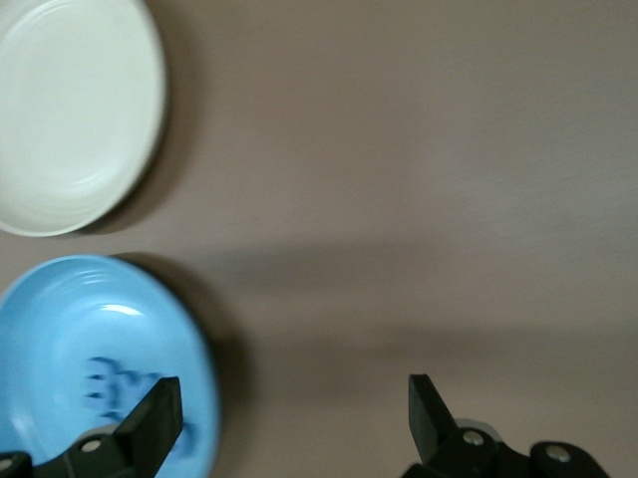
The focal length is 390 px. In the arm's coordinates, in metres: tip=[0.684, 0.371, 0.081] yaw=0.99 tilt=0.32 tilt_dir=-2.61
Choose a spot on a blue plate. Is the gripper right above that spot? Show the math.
Blue plate: pixel (92, 329)
Going straight down, the gripper lands at: (340, 337)
Offset right in the picture ≈ -0.190 m
Offset up in the picture ≈ 0.000 m
Picture right, in the arm's axes = (cos(yaw), sin(yaw)) = (cos(0.99), sin(0.99)) = (0.549, 0.836)
Picture up, in the arm's axes = (-sin(yaw), cos(yaw)) = (-0.836, 0.549)
Move = offset right × picture right + offset up × picture up = -0.190 × (0.549, 0.836) + 0.000 × (-0.836, 0.549) = (-0.104, -0.159) m
Goal = tip + move = (0.684, 0.371) + (-0.104, -0.159) = (0.580, 0.212) m
Length of the move = √((-0.104)² + (-0.159)²) = 0.190 m
Lined up (within 0.02 m)? 0.190 ≥ 0.02, so no
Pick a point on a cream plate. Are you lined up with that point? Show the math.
Cream plate: pixel (83, 72)
Going straight down, the gripper lands at: (340, 337)
Offset right in the picture ≈ -0.200 m
Offset up in the picture ≈ 0.198 m
Picture right, in the arm's axes = (cos(yaw), sin(yaw)) = (cos(0.99), sin(0.99)) = (0.549, 0.836)
Picture up, in the arm's axes = (-sin(yaw), cos(yaw)) = (-0.836, 0.549)
Move = offset right × picture right + offset up × picture up = -0.200 × (0.549, 0.836) + 0.198 × (-0.836, 0.549) = (-0.275, -0.058) m
Goal = tip + move = (0.684, 0.371) + (-0.275, -0.058) = (0.409, 0.313) m
Length of the move = √((-0.275)² + (-0.058)²) = 0.281 m
Lined up (within 0.02 m)? 0.281 ≥ 0.02, so no
